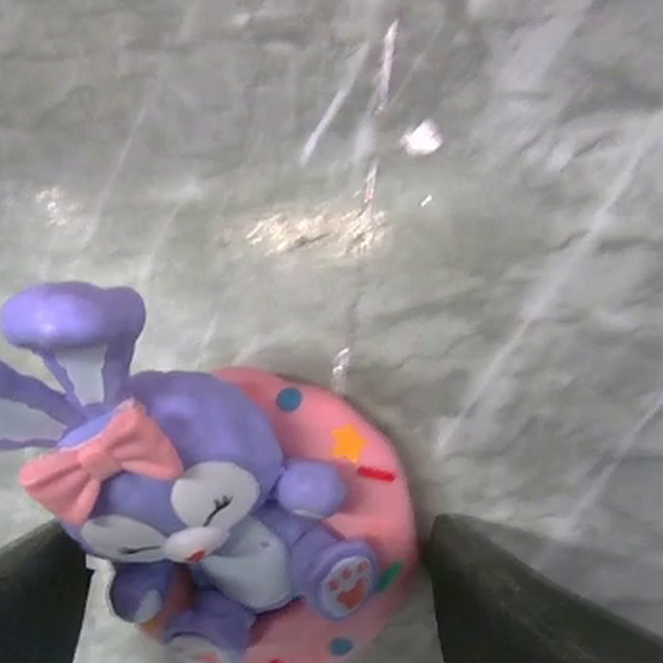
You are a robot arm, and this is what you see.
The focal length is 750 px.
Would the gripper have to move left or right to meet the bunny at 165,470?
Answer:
left
